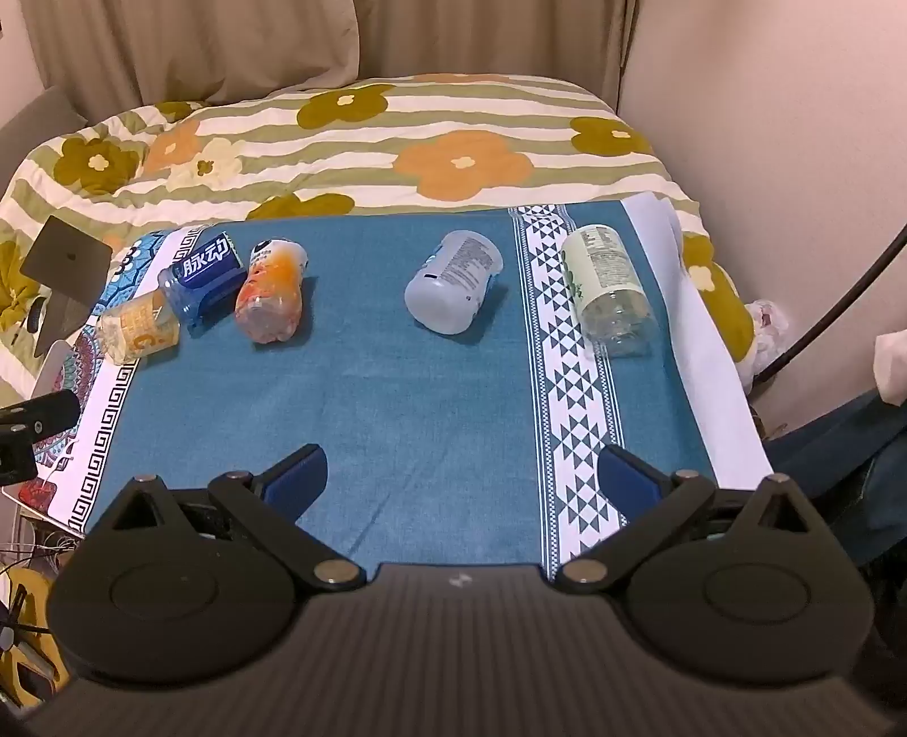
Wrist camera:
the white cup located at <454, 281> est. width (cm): 6
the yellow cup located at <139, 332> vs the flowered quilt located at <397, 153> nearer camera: yellow cup
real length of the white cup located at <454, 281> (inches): 4
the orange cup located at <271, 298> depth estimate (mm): 319
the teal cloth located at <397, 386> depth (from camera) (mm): 335
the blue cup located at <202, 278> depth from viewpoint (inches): 13
